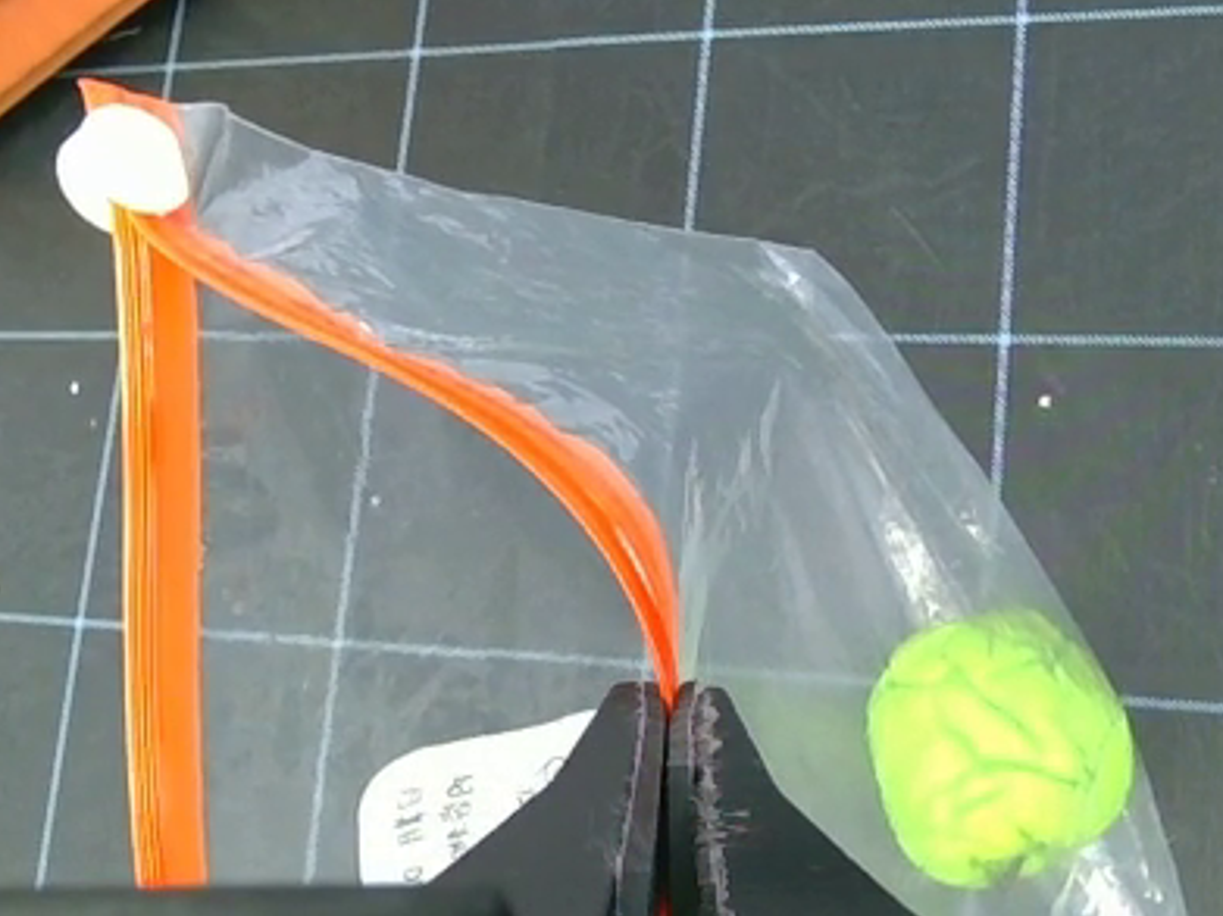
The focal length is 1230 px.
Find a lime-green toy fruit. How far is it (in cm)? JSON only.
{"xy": [993, 720], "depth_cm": 29.6}
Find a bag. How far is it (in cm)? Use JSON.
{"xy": [405, 511], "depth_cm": 41.8}
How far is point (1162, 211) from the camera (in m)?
0.375
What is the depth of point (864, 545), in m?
0.375
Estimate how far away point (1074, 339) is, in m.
0.375
